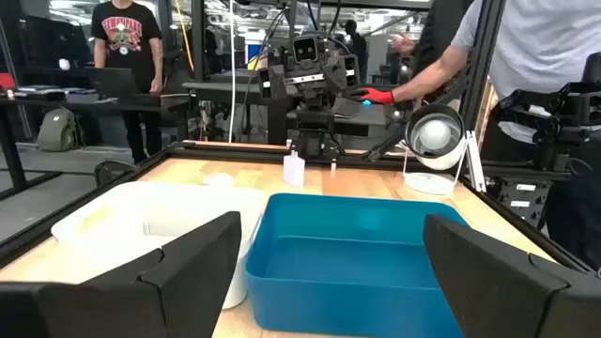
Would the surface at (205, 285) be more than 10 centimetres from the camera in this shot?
nope

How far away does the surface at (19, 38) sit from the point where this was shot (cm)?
278.9 centimetres

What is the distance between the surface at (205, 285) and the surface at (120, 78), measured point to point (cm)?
230.7 centimetres

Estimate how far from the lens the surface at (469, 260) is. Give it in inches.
3.2 inches

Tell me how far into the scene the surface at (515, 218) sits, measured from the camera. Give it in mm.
543 millimetres

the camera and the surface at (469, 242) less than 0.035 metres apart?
nope

